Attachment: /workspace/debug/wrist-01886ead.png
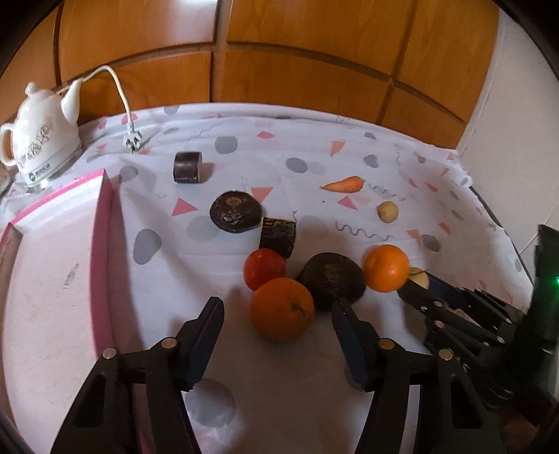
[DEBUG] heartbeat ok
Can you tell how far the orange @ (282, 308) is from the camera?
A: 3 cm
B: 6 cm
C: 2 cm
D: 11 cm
D
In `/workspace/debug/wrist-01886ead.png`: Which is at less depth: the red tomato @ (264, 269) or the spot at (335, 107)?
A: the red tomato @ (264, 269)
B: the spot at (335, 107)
A
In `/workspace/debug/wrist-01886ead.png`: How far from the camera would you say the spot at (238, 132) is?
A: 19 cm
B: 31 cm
B
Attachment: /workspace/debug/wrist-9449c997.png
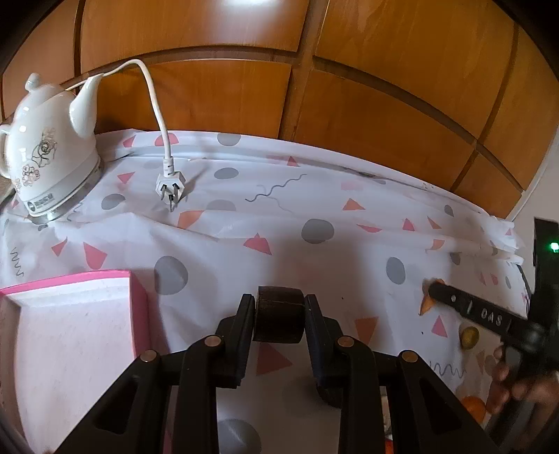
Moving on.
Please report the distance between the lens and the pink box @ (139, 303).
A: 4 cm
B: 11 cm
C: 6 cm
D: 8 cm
B
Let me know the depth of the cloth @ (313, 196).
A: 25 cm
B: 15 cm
A
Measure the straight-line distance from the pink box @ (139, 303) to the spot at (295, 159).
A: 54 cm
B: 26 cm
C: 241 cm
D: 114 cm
B
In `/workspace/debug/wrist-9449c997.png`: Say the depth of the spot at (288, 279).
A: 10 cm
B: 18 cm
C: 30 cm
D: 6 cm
B
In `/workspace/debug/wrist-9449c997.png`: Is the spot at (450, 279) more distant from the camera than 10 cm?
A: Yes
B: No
A
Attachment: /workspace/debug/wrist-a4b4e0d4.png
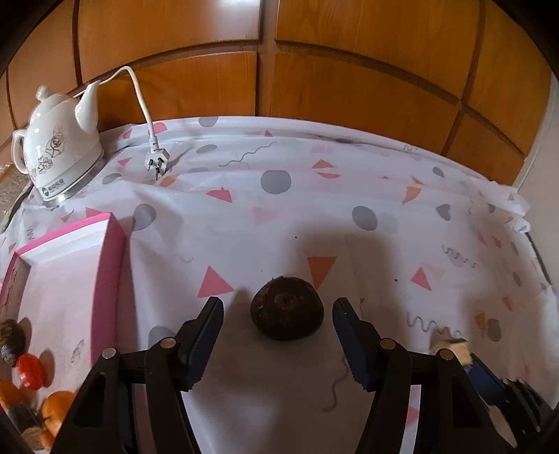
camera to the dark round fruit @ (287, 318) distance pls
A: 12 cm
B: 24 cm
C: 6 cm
A
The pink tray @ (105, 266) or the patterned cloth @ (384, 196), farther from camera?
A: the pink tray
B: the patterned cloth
B
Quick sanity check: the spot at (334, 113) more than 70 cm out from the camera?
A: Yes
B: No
B
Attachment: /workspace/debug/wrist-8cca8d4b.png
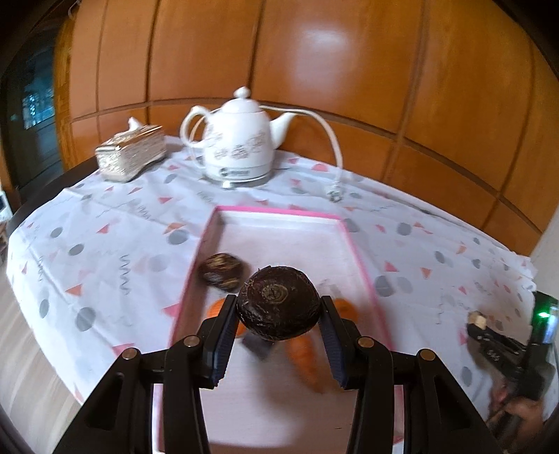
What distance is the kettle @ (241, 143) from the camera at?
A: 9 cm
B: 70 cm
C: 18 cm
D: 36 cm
D
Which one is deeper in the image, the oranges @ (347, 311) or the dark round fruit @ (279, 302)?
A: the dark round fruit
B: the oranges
B
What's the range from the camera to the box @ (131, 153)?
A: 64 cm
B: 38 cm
B
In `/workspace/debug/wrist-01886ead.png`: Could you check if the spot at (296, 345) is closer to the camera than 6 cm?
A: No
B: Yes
A
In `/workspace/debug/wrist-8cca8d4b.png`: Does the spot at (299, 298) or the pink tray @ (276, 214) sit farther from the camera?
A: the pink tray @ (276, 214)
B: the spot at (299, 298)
A
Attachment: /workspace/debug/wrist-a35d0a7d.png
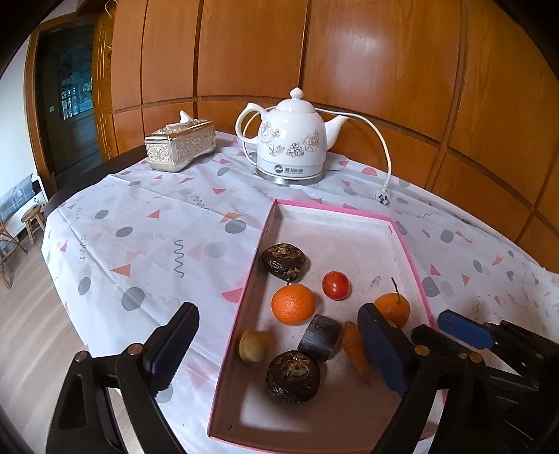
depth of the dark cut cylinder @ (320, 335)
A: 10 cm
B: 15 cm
B
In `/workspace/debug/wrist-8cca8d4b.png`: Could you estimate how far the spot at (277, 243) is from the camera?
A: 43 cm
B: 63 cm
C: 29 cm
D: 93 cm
C
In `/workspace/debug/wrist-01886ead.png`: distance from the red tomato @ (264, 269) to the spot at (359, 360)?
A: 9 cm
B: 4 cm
A
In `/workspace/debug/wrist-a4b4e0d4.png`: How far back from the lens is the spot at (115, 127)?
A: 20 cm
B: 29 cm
B
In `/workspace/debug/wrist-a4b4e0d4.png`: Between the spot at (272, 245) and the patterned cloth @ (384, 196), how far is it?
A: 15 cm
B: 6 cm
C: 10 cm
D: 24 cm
A
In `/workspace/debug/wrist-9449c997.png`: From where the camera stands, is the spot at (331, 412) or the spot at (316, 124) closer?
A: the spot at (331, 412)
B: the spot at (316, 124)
A
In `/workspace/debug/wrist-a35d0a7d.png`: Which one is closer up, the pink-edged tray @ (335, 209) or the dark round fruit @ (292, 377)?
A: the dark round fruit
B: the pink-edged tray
A
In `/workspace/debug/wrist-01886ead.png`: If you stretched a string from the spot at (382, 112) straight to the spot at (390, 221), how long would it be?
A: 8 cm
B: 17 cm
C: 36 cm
C
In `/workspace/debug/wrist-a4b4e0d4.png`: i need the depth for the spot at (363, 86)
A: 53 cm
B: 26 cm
B
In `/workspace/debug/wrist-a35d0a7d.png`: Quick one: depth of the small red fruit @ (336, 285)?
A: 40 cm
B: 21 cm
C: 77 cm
B
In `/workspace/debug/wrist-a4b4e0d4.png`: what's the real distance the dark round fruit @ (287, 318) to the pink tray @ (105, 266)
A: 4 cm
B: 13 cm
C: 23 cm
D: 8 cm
B
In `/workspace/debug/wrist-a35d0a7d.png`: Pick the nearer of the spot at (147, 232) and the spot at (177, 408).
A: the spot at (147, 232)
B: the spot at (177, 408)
B
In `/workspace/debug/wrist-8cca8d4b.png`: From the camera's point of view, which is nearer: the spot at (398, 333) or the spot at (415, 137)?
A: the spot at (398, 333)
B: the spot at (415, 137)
A
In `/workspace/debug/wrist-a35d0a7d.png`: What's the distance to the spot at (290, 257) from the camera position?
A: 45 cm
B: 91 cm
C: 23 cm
C
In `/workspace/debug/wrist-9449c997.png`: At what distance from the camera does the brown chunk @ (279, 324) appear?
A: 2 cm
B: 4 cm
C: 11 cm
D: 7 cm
C
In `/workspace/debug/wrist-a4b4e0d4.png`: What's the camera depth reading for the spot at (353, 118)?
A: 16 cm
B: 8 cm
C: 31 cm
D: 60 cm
C
